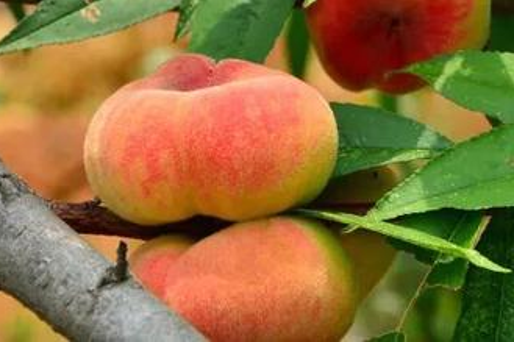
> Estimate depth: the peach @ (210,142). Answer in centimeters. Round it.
66
